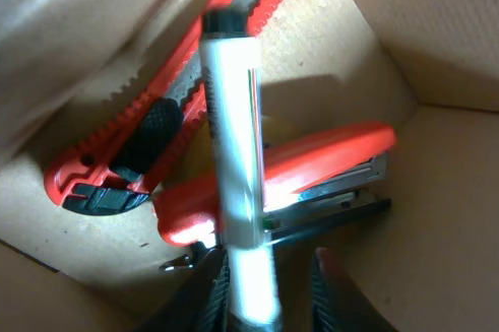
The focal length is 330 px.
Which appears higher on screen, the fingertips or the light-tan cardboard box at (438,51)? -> The light-tan cardboard box at (438,51).
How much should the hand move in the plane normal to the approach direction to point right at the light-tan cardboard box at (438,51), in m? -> Right: 0.08 m, then up: 0.05 m.
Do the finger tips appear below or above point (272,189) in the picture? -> Below.
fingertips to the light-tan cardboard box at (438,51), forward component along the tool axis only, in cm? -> About 8 cm.
